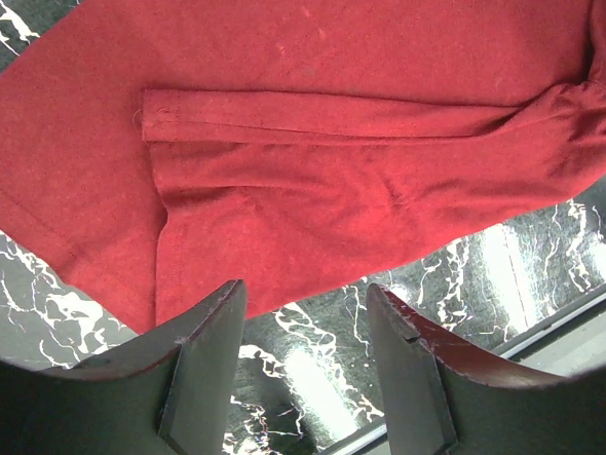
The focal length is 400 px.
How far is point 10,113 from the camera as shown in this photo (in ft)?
0.830

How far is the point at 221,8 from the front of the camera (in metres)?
0.257

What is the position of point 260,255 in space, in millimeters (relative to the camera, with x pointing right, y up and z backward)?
(-35, -23, -329)

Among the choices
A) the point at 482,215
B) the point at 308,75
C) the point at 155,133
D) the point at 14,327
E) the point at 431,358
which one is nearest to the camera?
the point at 431,358

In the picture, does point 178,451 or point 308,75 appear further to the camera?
point 308,75

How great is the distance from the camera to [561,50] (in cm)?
32.3

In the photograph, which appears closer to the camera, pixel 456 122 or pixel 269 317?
pixel 456 122

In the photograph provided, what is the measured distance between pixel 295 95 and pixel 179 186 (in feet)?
0.338

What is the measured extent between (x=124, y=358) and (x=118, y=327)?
0.935ft

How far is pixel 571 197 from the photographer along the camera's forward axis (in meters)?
0.362

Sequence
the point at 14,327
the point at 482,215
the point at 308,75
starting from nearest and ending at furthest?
the point at 308,75 → the point at 14,327 → the point at 482,215

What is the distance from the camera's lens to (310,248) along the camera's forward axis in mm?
337

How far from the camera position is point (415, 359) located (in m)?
0.082

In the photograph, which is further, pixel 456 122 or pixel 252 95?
pixel 456 122

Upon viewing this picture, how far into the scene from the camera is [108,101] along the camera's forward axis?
0.861 feet

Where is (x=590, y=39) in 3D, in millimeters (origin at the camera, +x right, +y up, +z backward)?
(235, 154, -324)

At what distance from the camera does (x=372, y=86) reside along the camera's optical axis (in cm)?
29.9

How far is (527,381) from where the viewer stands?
0.063 m

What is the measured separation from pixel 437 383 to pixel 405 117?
0.881 feet

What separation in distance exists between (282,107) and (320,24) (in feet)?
0.200

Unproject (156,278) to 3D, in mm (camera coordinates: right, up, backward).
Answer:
(-114, -40, -312)

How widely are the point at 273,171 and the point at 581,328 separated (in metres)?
0.426

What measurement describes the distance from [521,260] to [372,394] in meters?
0.211
